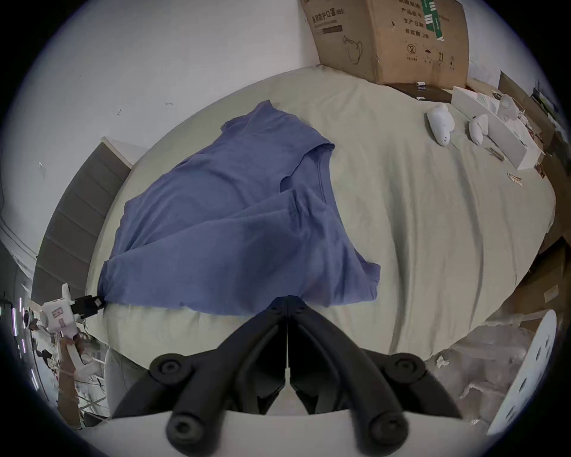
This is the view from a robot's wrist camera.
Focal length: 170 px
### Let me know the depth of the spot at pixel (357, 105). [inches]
About 11.6 in from the camera.

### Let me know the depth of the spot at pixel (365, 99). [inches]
About 11.9 in from the camera.

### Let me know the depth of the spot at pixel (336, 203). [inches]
About 7.6 in from the camera.

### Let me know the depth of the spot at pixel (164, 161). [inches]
About 19.9 in from the camera.

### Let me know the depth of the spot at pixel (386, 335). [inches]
About 4.6 in from the camera.

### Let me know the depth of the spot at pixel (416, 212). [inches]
About 6.2 in from the camera.

